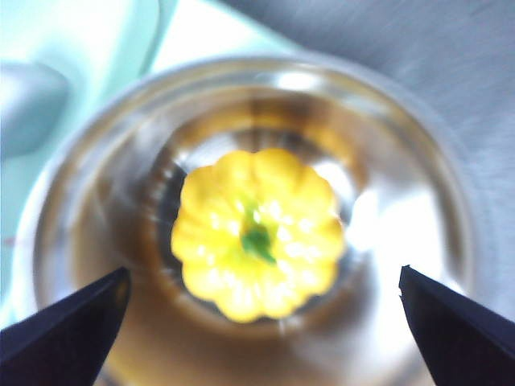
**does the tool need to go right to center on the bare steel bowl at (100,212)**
no

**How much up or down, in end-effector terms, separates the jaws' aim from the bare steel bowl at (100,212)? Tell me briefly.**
I'd say 13 mm up.

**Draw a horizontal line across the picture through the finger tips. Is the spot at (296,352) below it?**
Yes.

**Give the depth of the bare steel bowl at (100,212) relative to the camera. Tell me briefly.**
Estimated at 142 mm.

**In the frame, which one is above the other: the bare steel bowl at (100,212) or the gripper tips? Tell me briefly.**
The bare steel bowl at (100,212) appears above the gripper tips in the frame.

